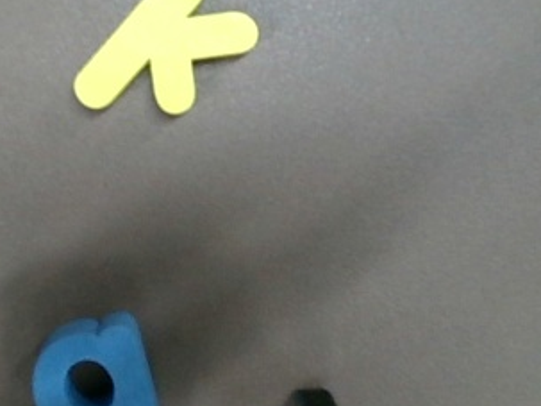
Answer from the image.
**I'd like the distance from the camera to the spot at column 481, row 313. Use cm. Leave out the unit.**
15.4

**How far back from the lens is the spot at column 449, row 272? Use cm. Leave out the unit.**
15.2

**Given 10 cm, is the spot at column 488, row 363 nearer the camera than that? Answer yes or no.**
no

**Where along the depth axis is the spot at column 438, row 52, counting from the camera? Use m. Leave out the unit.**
0.144

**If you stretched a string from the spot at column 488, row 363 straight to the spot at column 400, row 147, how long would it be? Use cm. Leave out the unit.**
5.0

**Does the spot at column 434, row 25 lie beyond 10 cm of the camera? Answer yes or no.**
yes

